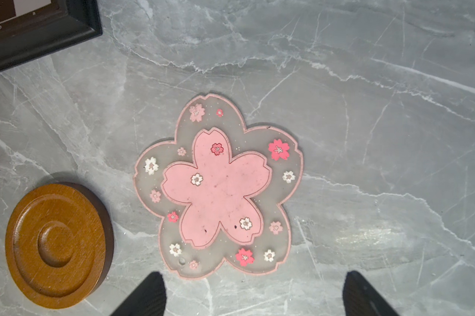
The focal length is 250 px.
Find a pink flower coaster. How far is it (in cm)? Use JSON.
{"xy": [215, 179], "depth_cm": 22.5}
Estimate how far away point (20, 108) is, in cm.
26.0
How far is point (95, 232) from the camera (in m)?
0.231
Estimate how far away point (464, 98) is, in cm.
19.6
